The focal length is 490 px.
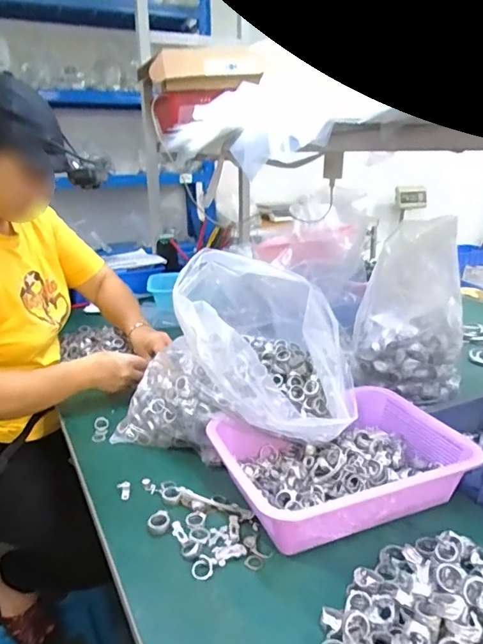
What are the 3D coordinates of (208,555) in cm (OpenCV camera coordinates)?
(-3.6, 25.4, 52.9)

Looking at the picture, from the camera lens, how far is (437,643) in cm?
39.9

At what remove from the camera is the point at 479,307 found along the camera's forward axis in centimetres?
140.8

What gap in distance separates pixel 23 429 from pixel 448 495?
29.61 inches

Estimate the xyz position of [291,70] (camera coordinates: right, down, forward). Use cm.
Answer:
(10.1, -50.5, 97.5)

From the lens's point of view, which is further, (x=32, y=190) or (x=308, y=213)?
(x=308, y=213)

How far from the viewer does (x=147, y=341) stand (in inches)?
37.16

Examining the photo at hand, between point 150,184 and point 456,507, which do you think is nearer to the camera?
point 456,507

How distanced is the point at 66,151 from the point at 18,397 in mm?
435

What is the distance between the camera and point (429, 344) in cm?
77.1

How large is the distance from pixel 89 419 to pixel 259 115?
682 mm

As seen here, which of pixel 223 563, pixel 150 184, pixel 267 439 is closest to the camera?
pixel 223 563

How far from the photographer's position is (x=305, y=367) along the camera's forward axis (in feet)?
2.39

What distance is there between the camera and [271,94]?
0.99m

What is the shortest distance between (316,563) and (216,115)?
0.90 m

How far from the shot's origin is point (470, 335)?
1160mm

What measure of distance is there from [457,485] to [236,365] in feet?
1.03

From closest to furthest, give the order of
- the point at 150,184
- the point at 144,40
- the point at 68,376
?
the point at 68,376
the point at 144,40
the point at 150,184

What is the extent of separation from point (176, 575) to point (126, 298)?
0.71 meters

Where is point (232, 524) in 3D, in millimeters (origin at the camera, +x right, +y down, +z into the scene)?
(-10, 240, 574)

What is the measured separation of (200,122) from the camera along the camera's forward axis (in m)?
1.08

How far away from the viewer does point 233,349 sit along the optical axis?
619mm

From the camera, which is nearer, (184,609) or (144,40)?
(184,609)
